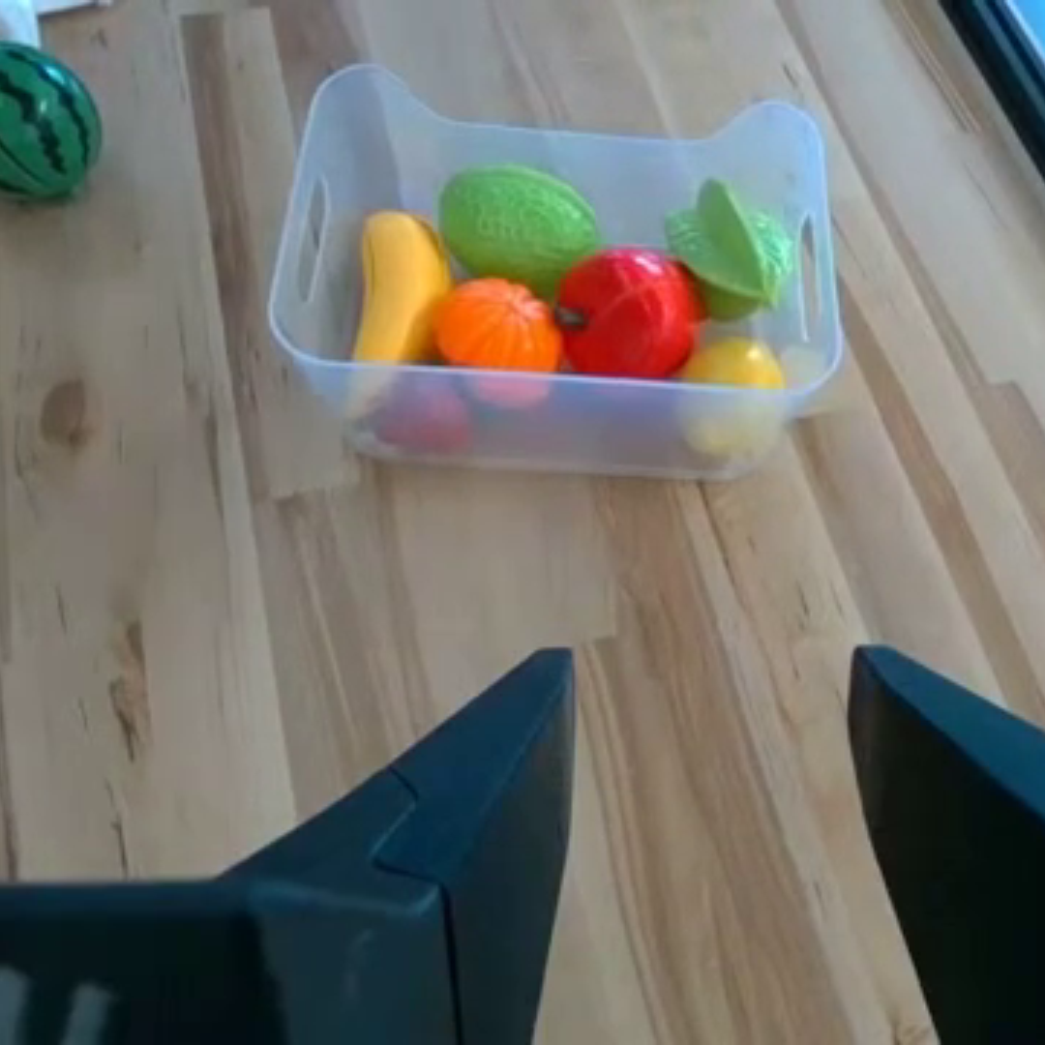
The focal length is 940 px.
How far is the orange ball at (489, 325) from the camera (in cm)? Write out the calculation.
Actual size ≈ 4.8 cm
Edges: (433, 325), (555, 325)
Size in pixels = 555 - 433 = 122 px
Distance from the camera = focal length × actual size / size in pixels = 940 × 4.8 / 122 = 37.0 cm
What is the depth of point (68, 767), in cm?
32.1
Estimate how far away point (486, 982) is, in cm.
6.8
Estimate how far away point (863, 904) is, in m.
0.331
